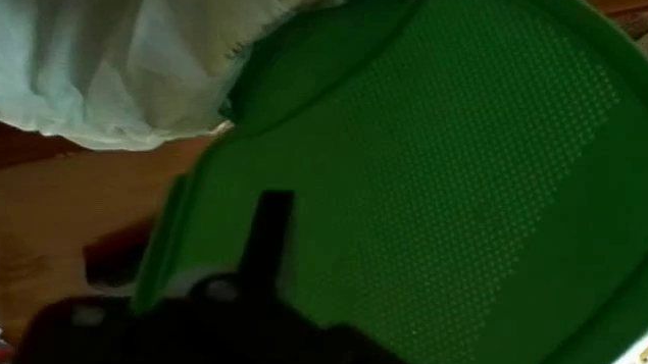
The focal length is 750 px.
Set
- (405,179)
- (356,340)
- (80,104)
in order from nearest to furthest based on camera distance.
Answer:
1. (356,340)
2. (405,179)
3. (80,104)

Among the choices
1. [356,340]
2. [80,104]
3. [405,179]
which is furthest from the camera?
[80,104]

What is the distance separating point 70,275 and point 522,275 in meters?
0.529

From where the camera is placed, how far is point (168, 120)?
1.232 feet

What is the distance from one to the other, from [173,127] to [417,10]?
138 millimetres

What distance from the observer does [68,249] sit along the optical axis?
64.2cm

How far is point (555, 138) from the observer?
256mm

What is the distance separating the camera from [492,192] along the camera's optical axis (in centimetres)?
26.9

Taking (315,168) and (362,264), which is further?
(315,168)

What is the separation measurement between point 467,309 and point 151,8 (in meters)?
0.201

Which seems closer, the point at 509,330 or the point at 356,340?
the point at 356,340

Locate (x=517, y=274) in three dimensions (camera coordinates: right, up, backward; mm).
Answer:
(65, -31, -251)

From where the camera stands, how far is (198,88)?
362 mm

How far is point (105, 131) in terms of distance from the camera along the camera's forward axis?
0.375 meters

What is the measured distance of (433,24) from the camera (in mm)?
317

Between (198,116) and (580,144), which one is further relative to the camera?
(198,116)

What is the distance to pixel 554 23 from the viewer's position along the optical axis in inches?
10.68

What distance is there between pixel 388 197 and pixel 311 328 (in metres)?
0.206

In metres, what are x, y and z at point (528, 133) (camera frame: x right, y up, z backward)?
(0.073, 0.018, -0.266)

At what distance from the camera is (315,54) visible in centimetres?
34.3

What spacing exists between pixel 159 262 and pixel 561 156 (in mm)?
220

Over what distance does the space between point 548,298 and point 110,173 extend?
1.281 ft

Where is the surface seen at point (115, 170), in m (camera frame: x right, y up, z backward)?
(-0.151, 0.009, -0.552)
